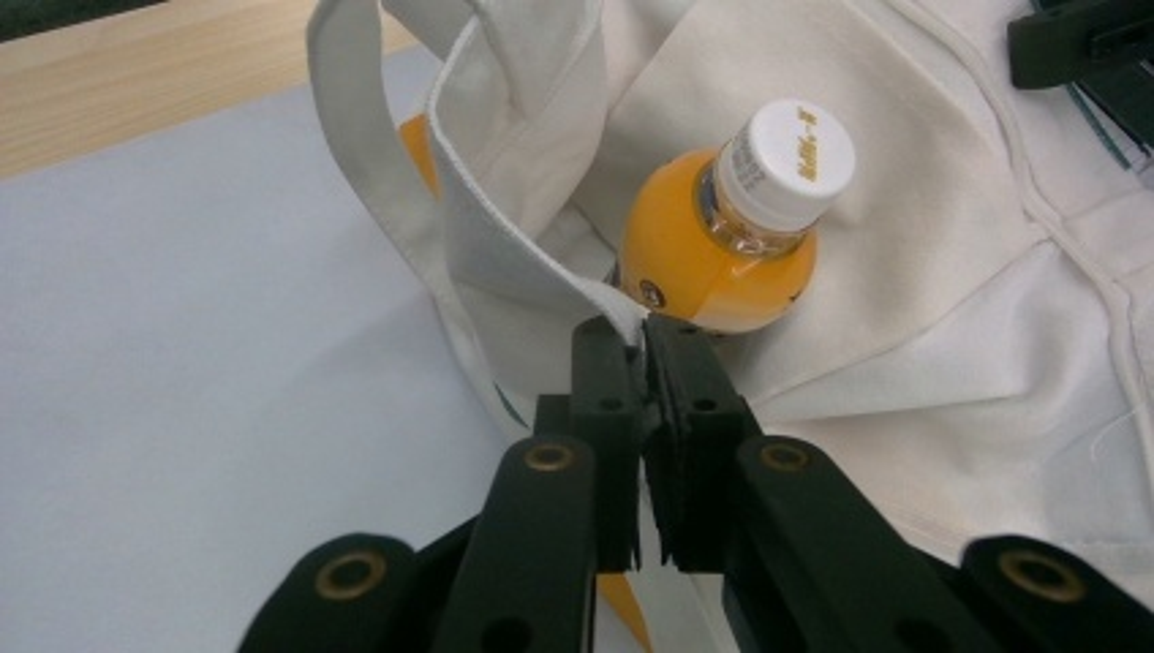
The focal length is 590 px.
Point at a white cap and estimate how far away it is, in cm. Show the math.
Position in the image: (787, 161)
Endpoints: (740, 212), (834, 117)
Size in pixels = sqrt((834 - 740)^2 + (212 - 117)^2) = 134 px
True size: about 3.3 cm
Distance = focal length * true size / size in pixels = 590 * 3.3 / 134 = 14.5 cm
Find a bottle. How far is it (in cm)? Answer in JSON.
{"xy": [719, 248], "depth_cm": 16.5}
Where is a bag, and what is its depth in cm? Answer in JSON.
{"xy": [956, 360], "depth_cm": 21.3}
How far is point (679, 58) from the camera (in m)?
0.224
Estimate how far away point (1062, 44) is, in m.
0.179
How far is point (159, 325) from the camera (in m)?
0.257
